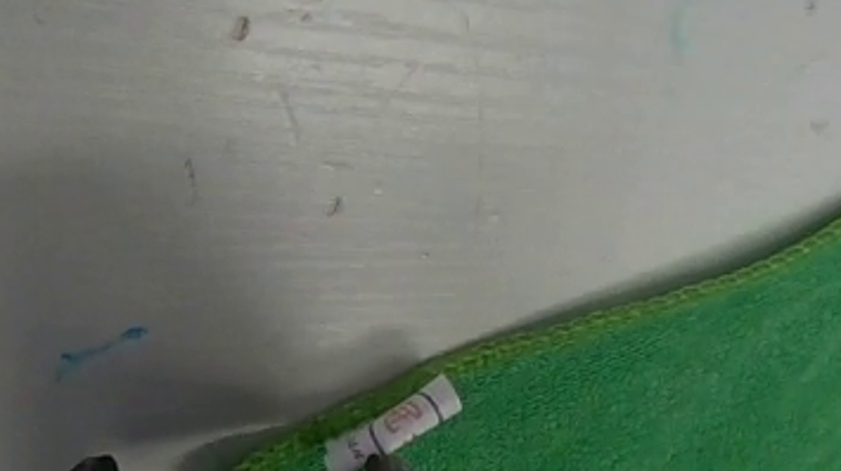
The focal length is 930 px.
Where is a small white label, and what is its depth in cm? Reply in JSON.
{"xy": [434, 403], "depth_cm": 16.4}
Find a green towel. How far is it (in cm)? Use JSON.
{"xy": [771, 457], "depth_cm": 20.4}
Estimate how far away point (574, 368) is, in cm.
17.2
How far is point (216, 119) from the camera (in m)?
0.129
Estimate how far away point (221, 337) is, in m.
0.148
